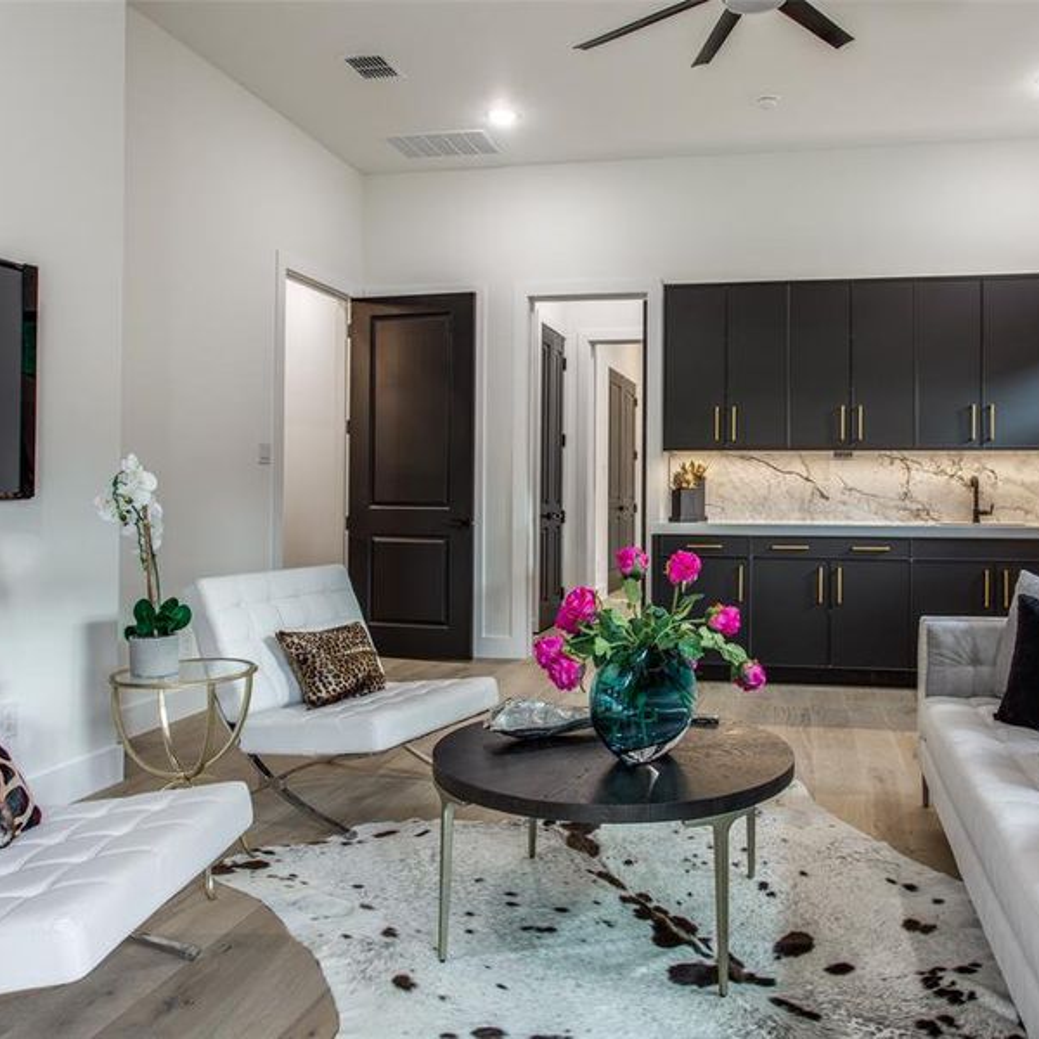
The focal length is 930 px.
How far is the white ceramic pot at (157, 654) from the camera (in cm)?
293.0
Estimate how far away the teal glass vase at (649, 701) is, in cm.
220.7
